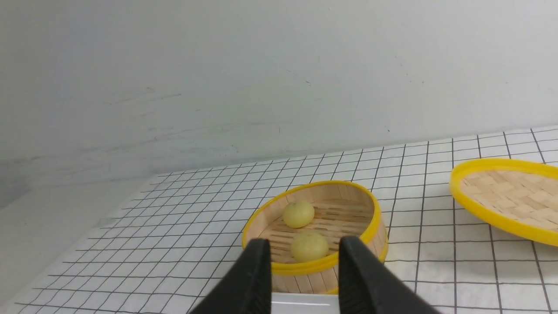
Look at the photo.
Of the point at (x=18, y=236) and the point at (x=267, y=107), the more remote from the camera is the point at (x=18, y=236).
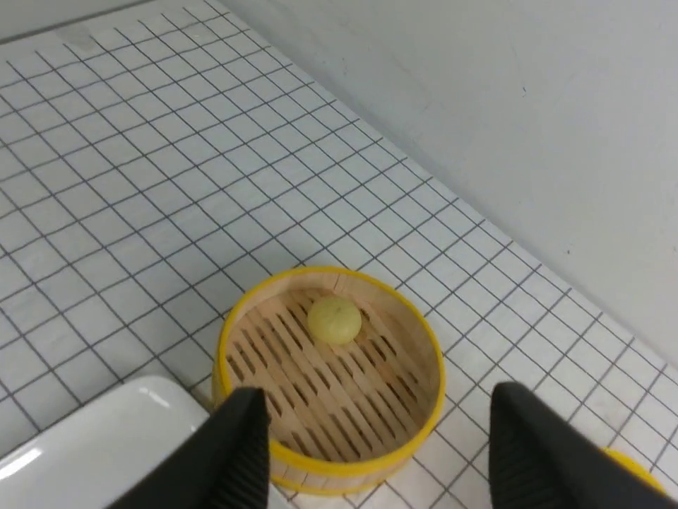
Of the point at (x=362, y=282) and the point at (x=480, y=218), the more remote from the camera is the point at (x=480, y=218).
